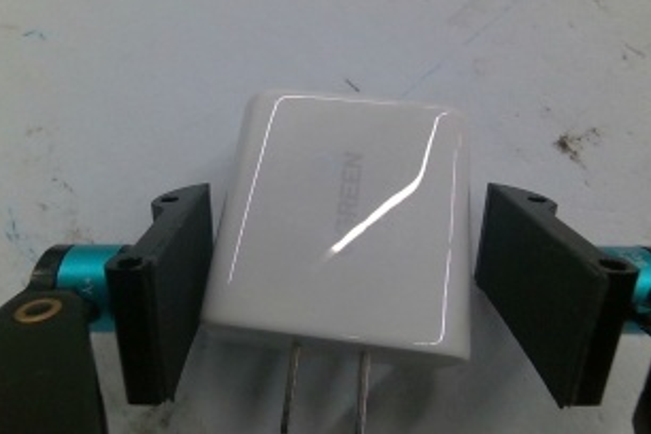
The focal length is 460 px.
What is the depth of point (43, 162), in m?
0.118
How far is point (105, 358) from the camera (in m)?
0.091
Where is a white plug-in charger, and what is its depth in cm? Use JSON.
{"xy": [339, 275], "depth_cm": 7.2}
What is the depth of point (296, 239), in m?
0.074
